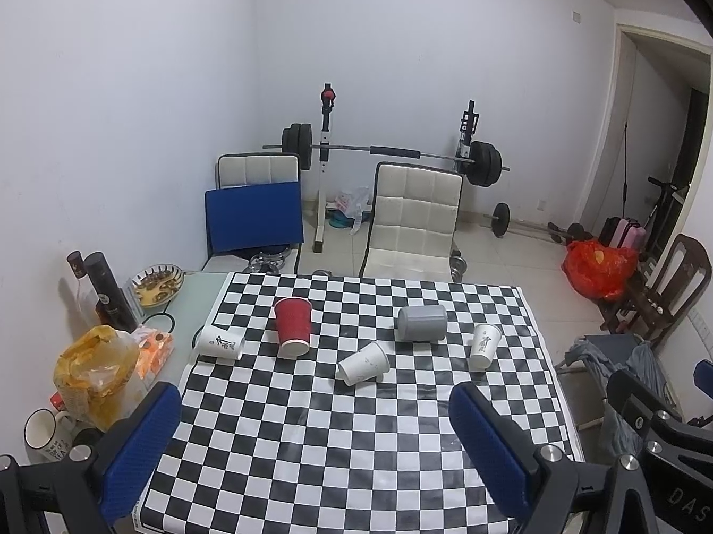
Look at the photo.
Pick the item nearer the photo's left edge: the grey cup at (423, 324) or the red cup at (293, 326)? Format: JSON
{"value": "the red cup"}

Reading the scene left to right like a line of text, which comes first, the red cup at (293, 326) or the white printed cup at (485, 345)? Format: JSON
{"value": "the red cup"}

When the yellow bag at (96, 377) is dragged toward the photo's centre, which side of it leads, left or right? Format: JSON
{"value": "right"}

